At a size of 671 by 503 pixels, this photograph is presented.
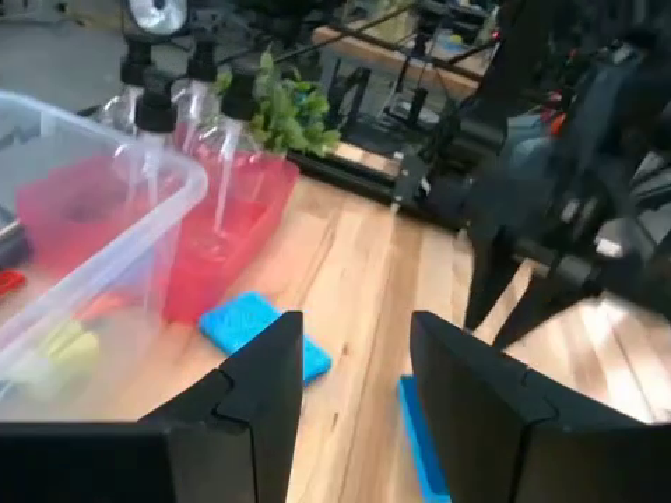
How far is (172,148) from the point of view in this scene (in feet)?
1.143

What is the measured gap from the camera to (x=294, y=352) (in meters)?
0.084

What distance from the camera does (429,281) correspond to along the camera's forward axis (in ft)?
1.829

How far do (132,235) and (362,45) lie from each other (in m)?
1.764

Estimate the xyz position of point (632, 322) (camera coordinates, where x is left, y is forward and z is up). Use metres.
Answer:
(-0.397, 0.615, -0.095)

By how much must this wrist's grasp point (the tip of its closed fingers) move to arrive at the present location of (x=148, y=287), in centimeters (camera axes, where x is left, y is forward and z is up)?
(13.7, 20.3, -0.5)

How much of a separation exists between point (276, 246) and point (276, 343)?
442 mm

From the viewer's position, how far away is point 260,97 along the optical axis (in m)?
0.533

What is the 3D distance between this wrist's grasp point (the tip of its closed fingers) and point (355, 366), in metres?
0.309

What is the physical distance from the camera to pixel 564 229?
0.300m

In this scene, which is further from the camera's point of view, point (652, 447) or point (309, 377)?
point (309, 377)

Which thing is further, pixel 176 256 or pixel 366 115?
pixel 366 115

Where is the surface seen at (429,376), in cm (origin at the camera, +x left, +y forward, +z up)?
(-1.9, 9.3, -2.5)

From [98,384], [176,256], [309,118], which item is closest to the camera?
[98,384]

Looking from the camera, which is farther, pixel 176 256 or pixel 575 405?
pixel 176 256

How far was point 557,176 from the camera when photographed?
297mm

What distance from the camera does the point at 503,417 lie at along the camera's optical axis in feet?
0.211

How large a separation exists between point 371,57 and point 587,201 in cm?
164.7

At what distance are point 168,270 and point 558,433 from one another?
1.029 ft

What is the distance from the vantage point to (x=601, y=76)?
27.5 centimetres

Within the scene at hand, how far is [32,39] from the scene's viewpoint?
317.5cm

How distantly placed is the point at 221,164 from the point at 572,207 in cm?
29.3

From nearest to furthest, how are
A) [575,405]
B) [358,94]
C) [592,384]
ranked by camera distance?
[575,405] < [592,384] < [358,94]

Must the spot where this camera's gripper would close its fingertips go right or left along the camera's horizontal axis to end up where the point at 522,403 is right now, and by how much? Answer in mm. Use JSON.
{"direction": "right", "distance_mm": 20}

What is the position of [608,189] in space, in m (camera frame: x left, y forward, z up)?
(-0.165, 0.278, 0.038)

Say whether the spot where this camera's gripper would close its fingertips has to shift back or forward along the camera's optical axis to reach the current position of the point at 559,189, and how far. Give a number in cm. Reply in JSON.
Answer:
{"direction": "forward", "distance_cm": 18.6}

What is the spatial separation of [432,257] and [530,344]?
0.525ft
